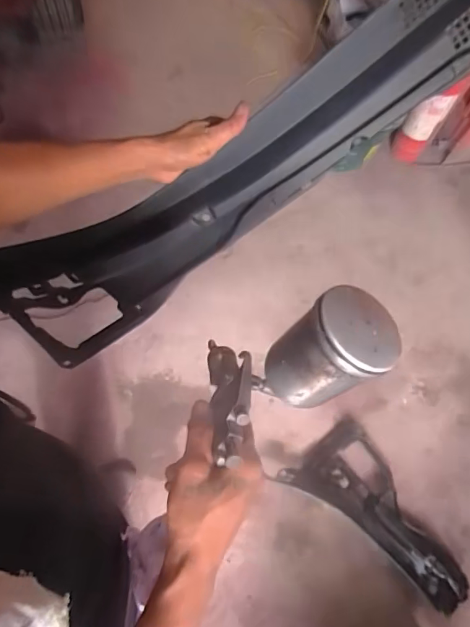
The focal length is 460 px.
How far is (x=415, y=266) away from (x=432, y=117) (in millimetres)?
550

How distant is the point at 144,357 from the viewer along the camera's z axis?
5.045 ft

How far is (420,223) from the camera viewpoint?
1.860 m

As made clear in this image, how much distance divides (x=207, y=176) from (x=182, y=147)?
0.245ft

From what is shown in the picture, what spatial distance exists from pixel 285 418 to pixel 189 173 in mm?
1077

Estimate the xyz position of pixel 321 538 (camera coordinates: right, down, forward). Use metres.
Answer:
(0.249, 0.658, 1.364)

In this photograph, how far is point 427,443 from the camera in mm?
1490

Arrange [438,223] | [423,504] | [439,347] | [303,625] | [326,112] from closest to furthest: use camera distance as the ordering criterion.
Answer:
[326,112] < [303,625] < [423,504] < [439,347] < [438,223]

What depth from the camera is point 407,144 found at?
5.971 feet

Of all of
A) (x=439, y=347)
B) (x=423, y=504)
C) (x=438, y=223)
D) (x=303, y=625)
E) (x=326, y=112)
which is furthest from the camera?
(x=438, y=223)

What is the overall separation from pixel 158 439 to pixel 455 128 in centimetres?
168.8

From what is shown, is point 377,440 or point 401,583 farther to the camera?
point 377,440

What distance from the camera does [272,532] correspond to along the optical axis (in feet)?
4.390

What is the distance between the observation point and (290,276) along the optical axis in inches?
68.00

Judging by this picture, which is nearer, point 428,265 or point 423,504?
point 423,504

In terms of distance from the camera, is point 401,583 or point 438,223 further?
point 438,223

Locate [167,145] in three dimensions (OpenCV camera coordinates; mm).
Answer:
(-79, -195, 534)

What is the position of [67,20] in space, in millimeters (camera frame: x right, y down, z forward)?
(-668, -1158, 1813)

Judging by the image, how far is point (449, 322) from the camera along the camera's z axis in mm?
1742

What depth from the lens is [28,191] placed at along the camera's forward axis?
483mm

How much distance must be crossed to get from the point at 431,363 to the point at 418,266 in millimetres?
390

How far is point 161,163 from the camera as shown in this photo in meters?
0.545

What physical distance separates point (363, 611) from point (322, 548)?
19.4 cm
